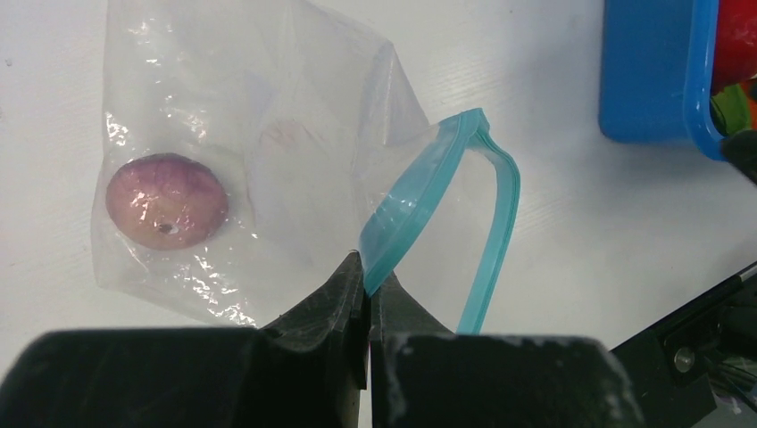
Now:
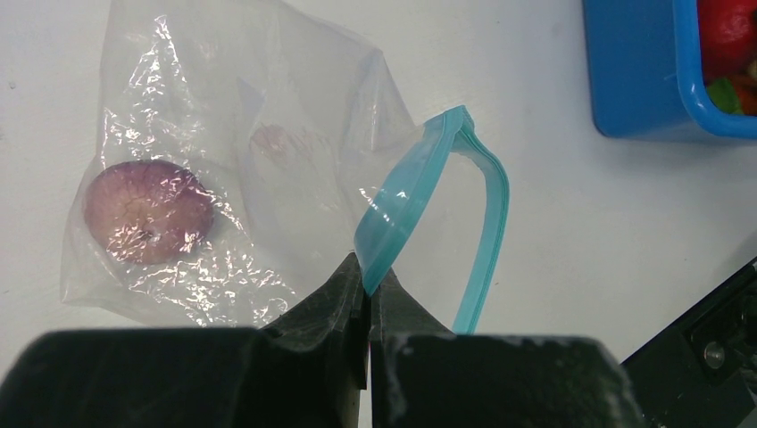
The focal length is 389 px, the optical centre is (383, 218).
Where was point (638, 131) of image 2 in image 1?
[642, 139]
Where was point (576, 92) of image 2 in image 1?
[585, 91]
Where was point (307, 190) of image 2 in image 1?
[305, 186]
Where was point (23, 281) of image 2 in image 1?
[42, 264]
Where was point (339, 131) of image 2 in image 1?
[339, 128]
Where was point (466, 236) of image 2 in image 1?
[458, 235]
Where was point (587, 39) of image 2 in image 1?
[603, 35]
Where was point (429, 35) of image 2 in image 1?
[437, 28]
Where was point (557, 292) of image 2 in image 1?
[543, 290]
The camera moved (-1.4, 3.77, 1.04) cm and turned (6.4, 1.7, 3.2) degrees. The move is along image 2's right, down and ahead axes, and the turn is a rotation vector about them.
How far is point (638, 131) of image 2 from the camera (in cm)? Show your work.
Same point in image 1: (642, 139)
Lens distortion: small
Corrected for the turn = (642, 139) rotated by (-6.4, -1.7, -3.2) degrees = (618, 171)
Parallax in y = 171 − 131 = 40 px
Pixels from centre = 171 − 218 = -47 px
Depth = (focal length × move down − pixels from centre × move ahead) / parallax = (389 × 3.77 − (-47) × 1.04) / 40 = (1466.53 − (-48.88)) / 40 = 1515.41 / 40 = 37.9 cm
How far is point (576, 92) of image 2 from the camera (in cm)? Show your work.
Same point in image 1: (585, 91)
Lens distortion: small
Corrected for the turn = (585, 91) rotated by (-6.4, -1.7, -3.2) degrees = (559, 129)
Parallax in y = 129 − 92 = 37 px
Pixels from centre = 129 − 218 = -89 px
Depth = (focal length × move down − pixels from centre × move ahead) / parallax = (389 × 3.77 − (-89) × 1.04) / 37 = (1466.53 − (-92.56)) / 37 = 1559.09 / 37 = 42.1 cm
